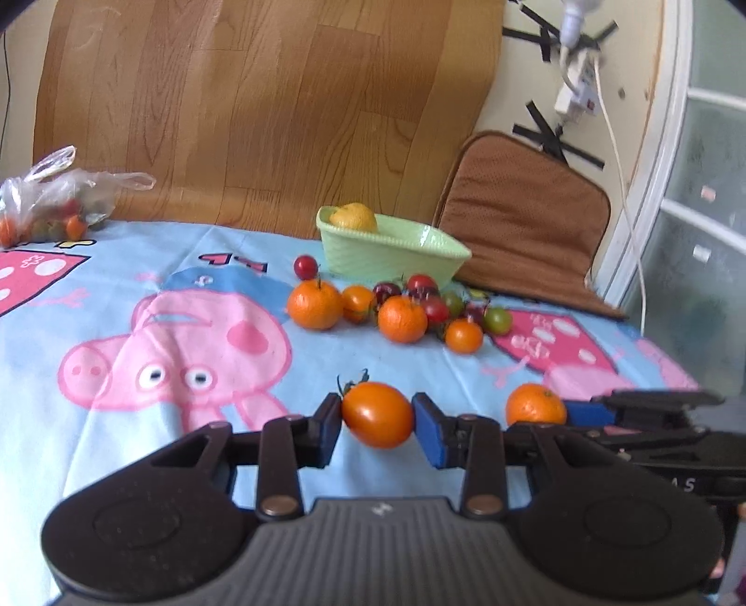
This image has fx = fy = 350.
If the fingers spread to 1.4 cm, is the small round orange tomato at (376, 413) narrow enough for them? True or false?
False.
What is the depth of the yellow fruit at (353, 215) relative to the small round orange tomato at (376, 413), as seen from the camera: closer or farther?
Farther.
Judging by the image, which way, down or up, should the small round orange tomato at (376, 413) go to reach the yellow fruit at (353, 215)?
Up.
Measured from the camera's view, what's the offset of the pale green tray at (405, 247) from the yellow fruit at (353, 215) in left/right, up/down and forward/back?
5.9 cm right; 5.9 cm down; 8.2 cm back.
